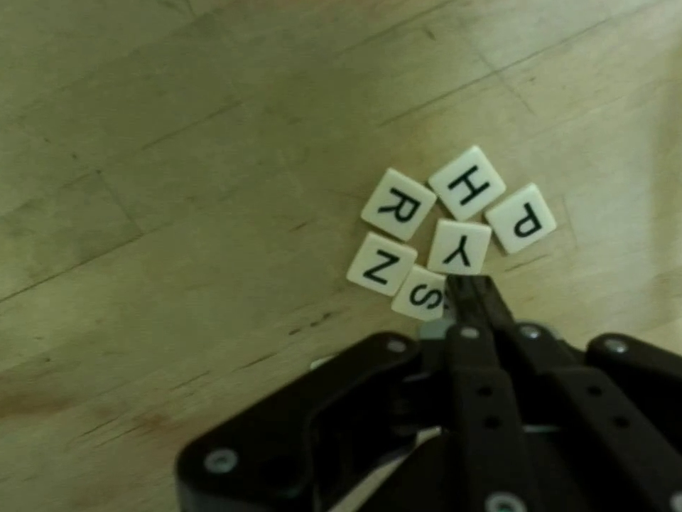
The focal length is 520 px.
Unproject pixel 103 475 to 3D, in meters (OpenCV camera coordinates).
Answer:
(-0.095, 0.088, 0.215)

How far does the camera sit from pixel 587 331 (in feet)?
0.639

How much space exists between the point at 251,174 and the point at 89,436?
12.4 cm

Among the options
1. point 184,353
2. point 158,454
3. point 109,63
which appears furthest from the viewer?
point 158,454

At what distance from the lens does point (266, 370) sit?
0.196 m

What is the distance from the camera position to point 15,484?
216mm

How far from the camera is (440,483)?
82 millimetres

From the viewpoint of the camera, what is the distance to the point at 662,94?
0.157m

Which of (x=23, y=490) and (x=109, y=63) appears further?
(x=23, y=490)

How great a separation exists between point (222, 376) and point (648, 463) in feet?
0.501

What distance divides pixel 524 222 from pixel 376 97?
0.209 ft

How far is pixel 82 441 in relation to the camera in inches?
8.17

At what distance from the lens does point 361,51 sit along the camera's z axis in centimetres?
14.9

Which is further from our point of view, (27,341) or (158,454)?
(158,454)

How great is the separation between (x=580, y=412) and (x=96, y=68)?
14.8 cm

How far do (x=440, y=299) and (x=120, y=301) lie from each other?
0.110m

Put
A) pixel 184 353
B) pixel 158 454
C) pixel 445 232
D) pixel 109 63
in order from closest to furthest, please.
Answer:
pixel 109 63
pixel 445 232
pixel 184 353
pixel 158 454

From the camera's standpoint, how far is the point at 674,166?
0.167m

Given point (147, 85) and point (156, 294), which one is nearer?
point (147, 85)

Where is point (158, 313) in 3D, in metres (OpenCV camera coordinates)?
(-0.063, 0.020, 0.184)

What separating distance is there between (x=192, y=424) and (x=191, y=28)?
14.3cm

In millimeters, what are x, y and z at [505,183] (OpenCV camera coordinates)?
(54, -24, 168)

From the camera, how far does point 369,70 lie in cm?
15.1
